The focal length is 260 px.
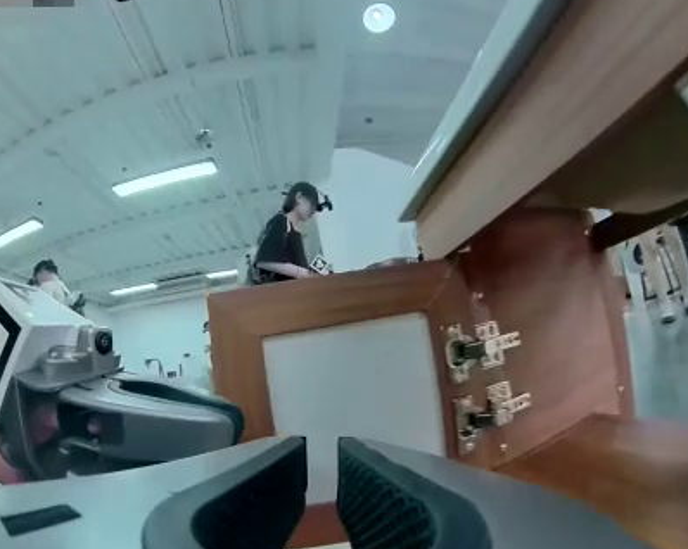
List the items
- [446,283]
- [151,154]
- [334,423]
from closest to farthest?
[334,423] → [446,283] → [151,154]

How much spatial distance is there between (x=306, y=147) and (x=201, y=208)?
178.2 cm

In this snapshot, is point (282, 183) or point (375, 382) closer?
point (375, 382)

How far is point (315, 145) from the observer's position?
9.356 feet

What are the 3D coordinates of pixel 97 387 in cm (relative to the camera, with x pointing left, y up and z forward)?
(15.0, -6.5, 11.0)

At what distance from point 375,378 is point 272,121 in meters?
2.97

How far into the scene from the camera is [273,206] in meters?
3.82

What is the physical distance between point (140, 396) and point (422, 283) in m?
0.27

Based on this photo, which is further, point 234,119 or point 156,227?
point 156,227

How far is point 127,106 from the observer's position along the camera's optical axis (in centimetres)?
160.4

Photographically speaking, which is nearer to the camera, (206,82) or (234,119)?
(206,82)

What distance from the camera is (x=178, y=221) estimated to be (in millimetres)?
3548

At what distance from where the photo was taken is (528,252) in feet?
1.12

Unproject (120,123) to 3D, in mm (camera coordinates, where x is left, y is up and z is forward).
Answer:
(2087, 1542, 1863)

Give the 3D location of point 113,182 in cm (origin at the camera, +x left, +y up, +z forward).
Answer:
(276.6, 123.1, 247.4)

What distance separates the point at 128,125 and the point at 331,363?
3.08 m

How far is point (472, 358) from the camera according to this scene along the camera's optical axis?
0.26 m

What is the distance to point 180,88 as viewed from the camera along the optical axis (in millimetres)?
1680

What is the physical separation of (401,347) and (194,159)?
333.6cm

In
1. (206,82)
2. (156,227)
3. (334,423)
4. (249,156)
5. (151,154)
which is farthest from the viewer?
(156,227)

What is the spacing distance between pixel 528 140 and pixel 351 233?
3483mm

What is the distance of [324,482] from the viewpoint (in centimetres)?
20.8

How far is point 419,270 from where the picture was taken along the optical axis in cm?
28.1
